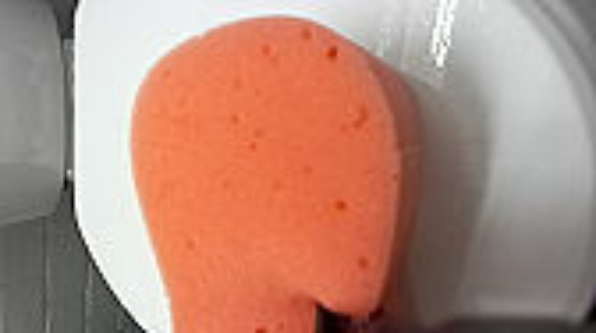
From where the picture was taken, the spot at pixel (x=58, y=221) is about 0.659 metres away.
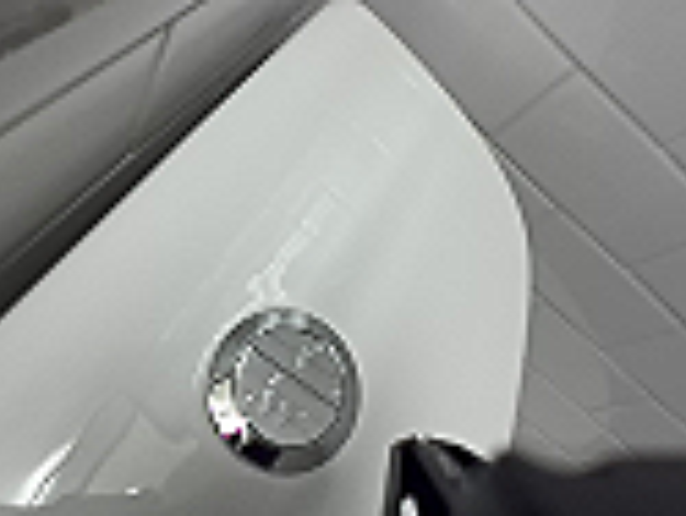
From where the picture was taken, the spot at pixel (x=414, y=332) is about 0.243 metres away.
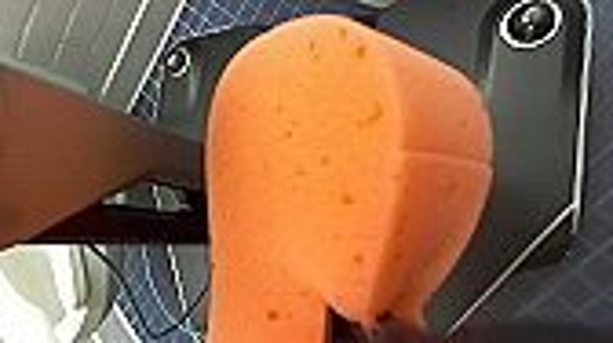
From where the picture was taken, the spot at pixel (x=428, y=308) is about 0.378 metres away.
